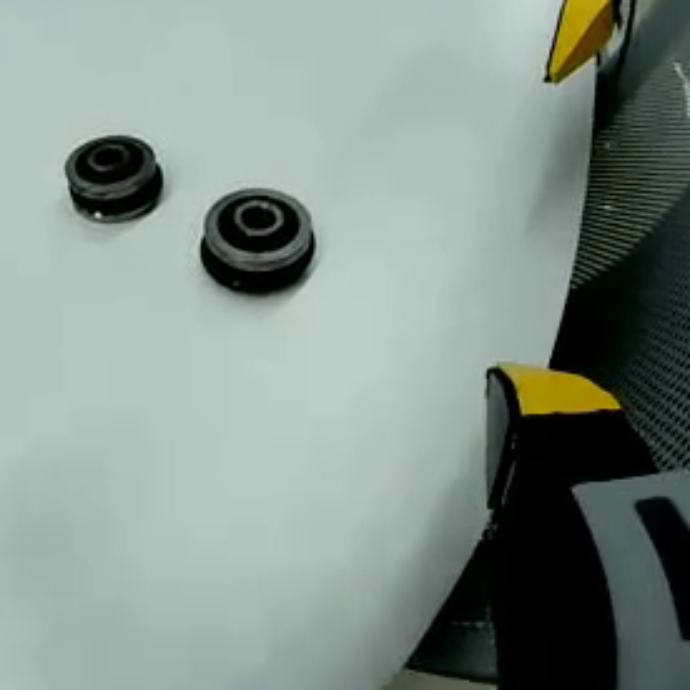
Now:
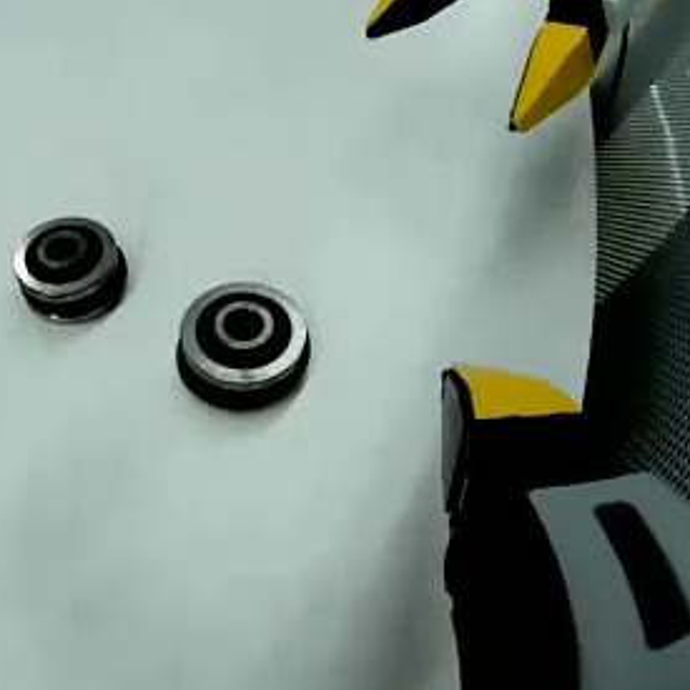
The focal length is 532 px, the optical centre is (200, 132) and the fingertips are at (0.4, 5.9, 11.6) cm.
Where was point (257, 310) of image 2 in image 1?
[271, 208]
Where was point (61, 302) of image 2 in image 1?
[105, 199]
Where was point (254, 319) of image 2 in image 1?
[268, 214]
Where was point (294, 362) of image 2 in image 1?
[302, 250]
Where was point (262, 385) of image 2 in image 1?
[272, 266]
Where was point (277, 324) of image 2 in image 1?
[287, 219]
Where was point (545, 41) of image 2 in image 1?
[574, 1]
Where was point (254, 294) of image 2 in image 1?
[269, 197]
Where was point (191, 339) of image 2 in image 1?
[214, 227]
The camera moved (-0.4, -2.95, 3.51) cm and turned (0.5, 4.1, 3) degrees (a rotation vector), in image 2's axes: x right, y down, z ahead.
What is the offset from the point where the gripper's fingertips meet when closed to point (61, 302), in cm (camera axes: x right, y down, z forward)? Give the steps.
In image 1: (105, 199)
Lens distortion: too large to triangulate
Depth by eye ~ 18.2 cm
Right of the camera ~ -5.1 cm
Down from the camera ~ 6.2 cm
Offset = (right, down, depth) - fingertips = (-5.1, 6.2, 18.2) - (0.4, 5.9, 11.6) = (-5.5, 0.3, 6.6) cm
If I closed now, would that point be between the fingertips? no
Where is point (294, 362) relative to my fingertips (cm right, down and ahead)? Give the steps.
In image 1: (302, 250)
Lens distortion: too large to triangulate
Depth by eye ~ 15.6 cm
Right of the camera ~ 3.0 cm
Down from the camera ~ 7.3 cm
Offset = (right, down, depth) - fingertips = (3.0, 7.3, 15.6) - (0.4, 5.9, 11.6) = (2.6, 1.4, 4.0) cm
If I closed now, would that point be between the fingertips? no
